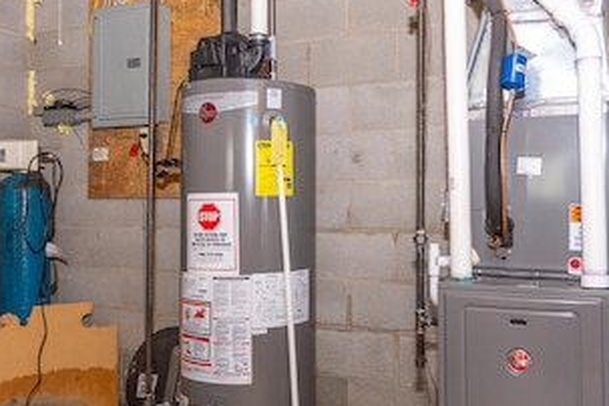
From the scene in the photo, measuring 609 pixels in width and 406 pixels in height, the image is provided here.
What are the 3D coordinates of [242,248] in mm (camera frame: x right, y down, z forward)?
(-199, 155, 2105)

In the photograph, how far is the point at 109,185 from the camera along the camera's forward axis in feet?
10.8

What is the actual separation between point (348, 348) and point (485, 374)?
44.5 inches

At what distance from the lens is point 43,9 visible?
11.6ft

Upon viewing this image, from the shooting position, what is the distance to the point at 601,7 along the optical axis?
70.4 inches

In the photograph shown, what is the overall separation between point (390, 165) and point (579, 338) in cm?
125

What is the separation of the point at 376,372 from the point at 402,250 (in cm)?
54

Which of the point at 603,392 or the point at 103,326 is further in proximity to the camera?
the point at 103,326

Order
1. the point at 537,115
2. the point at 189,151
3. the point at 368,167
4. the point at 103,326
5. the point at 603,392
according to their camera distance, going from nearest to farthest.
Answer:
the point at 603,392 < the point at 537,115 < the point at 189,151 < the point at 368,167 < the point at 103,326

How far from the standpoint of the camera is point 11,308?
10.4 ft

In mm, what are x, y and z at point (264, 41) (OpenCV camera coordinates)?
(-133, -575, 2313)

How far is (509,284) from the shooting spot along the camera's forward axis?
1618 millimetres

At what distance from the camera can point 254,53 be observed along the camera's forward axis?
7.41 ft

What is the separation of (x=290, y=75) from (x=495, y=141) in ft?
4.35

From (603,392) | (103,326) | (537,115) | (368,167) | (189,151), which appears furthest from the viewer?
(103,326)

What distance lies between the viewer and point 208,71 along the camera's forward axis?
2.26 m

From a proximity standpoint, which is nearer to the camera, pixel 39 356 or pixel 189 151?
pixel 189 151

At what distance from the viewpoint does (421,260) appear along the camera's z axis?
7.67ft

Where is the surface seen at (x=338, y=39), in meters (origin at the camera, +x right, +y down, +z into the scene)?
(0.16, -0.70, 2.73)

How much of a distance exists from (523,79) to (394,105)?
0.89m

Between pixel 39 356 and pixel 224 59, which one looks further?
pixel 39 356

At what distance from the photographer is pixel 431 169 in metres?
2.47

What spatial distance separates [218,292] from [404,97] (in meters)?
1.10
